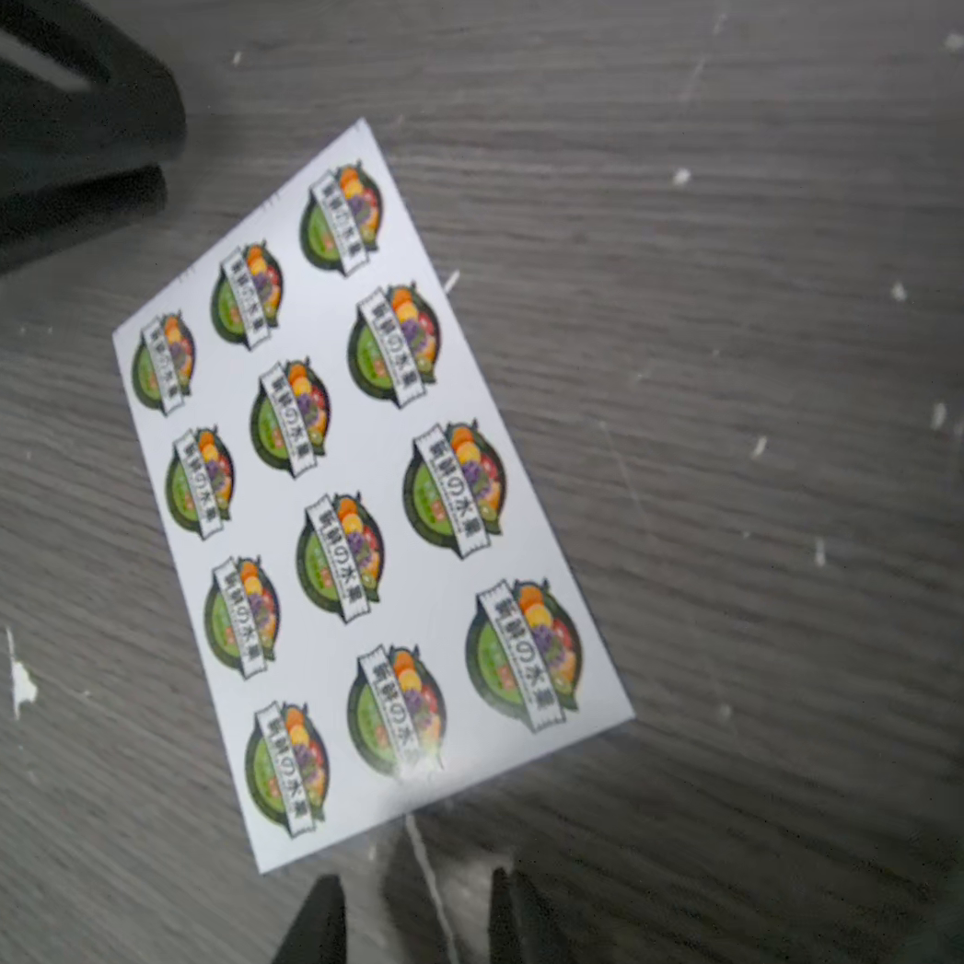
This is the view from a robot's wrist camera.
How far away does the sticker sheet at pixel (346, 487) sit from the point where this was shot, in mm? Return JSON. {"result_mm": 115}
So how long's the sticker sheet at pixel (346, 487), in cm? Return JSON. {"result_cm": 11.5}
